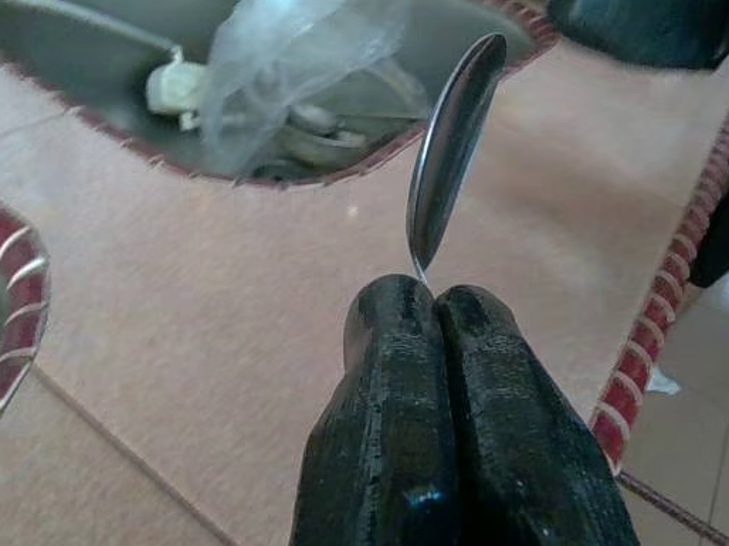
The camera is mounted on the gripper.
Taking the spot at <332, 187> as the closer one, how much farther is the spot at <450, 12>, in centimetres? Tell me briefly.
29.4 centimeters more distance.
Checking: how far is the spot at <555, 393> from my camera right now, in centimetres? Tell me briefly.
The camera is 7.0 centimeters from the spot at <555, 393>.
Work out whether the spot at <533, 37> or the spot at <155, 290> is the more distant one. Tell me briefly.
The spot at <533, 37> is further away.
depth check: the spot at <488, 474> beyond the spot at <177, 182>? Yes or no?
No.
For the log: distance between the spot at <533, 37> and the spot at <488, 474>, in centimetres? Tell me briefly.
Approximately 53.0 centimeters.
